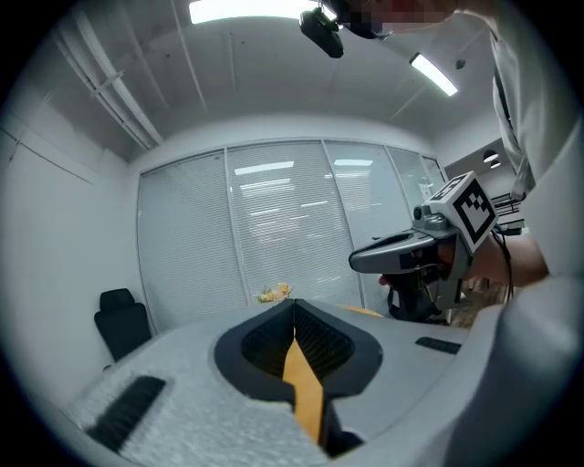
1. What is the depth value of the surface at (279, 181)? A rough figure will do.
1.3 m
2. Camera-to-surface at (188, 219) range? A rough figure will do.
1.1 m
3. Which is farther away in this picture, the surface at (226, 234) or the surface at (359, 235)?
the surface at (359, 235)
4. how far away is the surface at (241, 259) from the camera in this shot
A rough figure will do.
1.1 m
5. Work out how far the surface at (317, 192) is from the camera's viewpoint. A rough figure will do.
1.3 m
